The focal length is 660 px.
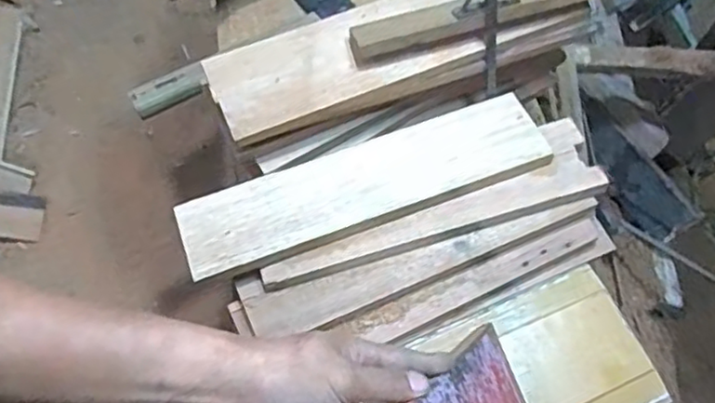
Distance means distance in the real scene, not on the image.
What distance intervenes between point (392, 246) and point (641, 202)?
703 millimetres

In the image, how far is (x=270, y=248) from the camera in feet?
2.423

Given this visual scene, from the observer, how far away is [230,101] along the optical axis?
0.778 m

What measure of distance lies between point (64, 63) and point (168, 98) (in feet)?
3.216

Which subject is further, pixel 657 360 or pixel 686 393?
pixel 686 393

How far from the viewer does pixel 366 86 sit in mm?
788

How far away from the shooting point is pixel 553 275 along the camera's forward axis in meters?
0.803

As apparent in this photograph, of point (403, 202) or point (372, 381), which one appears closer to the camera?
point (372, 381)

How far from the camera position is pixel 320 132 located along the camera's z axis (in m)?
0.825

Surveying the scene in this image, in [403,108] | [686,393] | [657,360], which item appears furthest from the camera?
[686,393]

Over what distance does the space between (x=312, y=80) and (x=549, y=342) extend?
1.354 feet

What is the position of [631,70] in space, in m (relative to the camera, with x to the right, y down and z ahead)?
(0.464, -0.220, 1.142)

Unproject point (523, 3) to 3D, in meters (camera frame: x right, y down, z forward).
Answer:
(0.196, -0.232, 0.798)

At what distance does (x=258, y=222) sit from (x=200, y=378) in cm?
38.7

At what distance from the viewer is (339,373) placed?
39.4 centimetres

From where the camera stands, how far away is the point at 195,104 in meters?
1.565

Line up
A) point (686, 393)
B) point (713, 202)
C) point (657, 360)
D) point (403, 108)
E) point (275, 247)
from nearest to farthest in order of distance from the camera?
point (275, 247), point (403, 108), point (657, 360), point (686, 393), point (713, 202)

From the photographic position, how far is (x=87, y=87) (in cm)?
171.1

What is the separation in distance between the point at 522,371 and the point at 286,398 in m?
0.429

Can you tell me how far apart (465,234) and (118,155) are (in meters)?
1.079

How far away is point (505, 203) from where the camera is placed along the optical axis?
786 millimetres

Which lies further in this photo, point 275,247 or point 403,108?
point 403,108

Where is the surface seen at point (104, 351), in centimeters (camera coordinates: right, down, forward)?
(-14.6, 8.7, 37.5)
